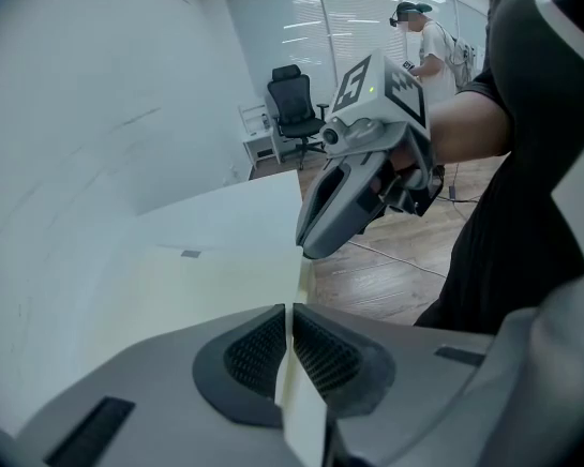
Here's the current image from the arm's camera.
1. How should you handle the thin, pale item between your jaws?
Grip it gently and keep it steady so that it doesn't bend or crease.
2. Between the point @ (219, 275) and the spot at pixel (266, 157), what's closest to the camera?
the point @ (219, 275)
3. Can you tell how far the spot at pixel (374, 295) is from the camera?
86.5cm
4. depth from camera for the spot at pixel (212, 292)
14.9cm
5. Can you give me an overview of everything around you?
I'm in a bright room, facing a pale work surface with a thin, pale item between my jaws. Beside me, someone's arm holds another grey gripper topped with black-and-white square markers. Farther back there's a black office chair, window blinds and a person in a white T-shirt wearing a backpack.
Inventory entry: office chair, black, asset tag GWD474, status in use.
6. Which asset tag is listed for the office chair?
The office chair's asset tag is GWD474.
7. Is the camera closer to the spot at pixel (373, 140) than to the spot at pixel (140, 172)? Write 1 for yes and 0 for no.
1
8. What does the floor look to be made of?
Wood or wood-look planks
